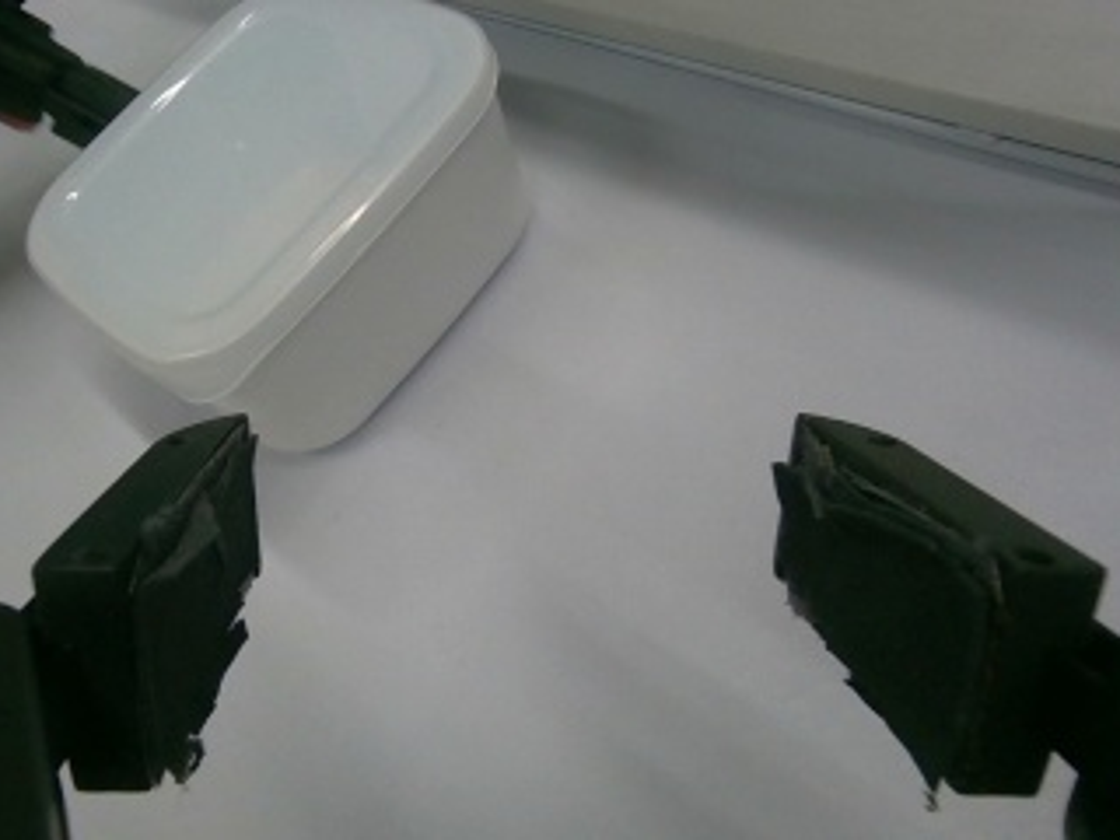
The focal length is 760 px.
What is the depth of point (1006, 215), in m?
0.19
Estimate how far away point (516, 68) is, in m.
0.28
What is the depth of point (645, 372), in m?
0.21
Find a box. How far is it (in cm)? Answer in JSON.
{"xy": [274, 211], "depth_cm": 18.7}
